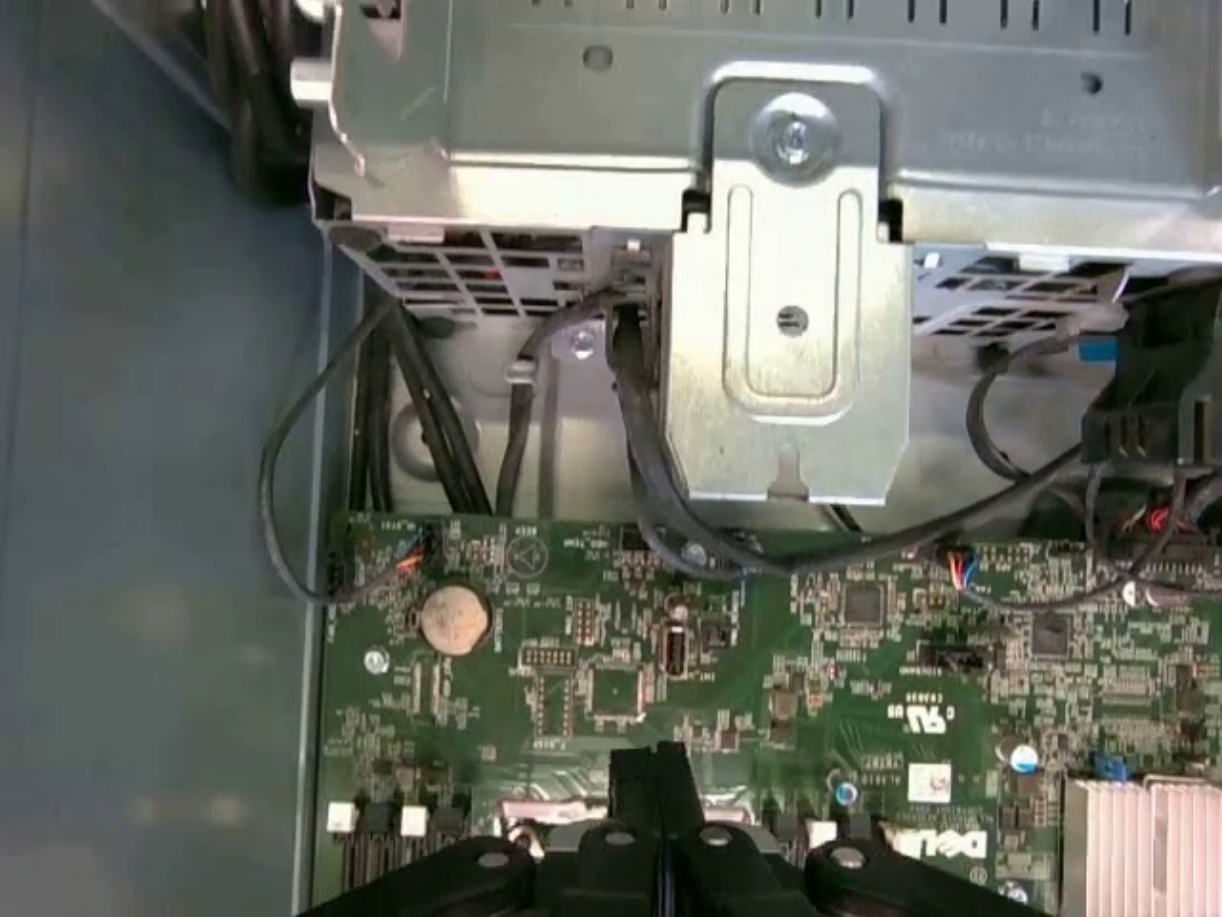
Swiping on a touchscreen showing this image from the metal drive cage straight over to the coin battery located at <455, 612>, would the swipe go left or right?
Left.
If a photographer sorted just the coin battery located at <455, 612> and the metal drive cage into near and far layers, would the metal drive cage go in the foreground or the background?
The foreground.
If a divider is placed between the coin battery located at <455, 612> and the metal drive cage, on which side of it in the image does the coin battery located at <455, 612> end up, right or left?
Left.
If the camera were focused on the metal drive cage, would switching to the coin battery located at <455, 612> mean focusing farther away?
Yes.
If y counts upward from the bottom of the image, does max(y of the coin battery located at <455, 612>, y of the metal drive cage) equal the y of the coin battery located at <455, 612>?
No.
